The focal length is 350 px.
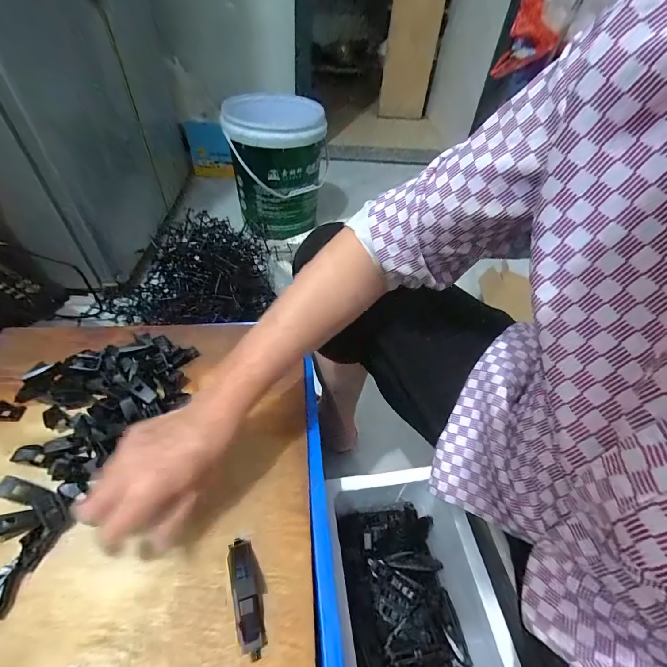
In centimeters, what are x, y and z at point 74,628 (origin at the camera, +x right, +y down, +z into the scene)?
(-20.5, 23.3, 27.4)

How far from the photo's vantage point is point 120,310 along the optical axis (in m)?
0.914

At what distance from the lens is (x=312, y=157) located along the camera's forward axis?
1.015 m

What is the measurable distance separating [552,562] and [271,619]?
0.230m

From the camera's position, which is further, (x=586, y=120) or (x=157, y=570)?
(x=157, y=570)

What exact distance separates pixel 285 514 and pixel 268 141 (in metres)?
0.938

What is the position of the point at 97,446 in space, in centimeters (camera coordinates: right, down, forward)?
(-24.3, 11.7, 35.7)

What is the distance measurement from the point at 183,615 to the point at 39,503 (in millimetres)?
172

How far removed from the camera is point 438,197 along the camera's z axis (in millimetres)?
266

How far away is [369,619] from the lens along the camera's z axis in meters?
0.468

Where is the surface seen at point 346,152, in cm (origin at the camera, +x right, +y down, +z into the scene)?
(5.9, -84.1, 161.5)

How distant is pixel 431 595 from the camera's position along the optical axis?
1.571ft

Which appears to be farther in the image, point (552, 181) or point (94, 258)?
point (94, 258)

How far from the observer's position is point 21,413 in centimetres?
38.7

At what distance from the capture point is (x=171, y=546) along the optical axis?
1.033ft

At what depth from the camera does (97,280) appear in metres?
0.918

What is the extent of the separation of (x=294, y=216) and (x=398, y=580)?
3.328 ft

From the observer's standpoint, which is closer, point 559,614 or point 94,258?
point 559,614

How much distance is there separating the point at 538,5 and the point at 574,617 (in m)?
1.590

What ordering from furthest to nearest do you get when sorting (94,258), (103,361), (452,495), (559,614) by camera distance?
(94,258)
(103,361)
(452,495)
(559,614)

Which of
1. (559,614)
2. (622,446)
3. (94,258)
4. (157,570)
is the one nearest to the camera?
(622,446)

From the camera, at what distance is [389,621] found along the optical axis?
0.467 metres

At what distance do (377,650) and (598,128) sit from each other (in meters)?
0.588
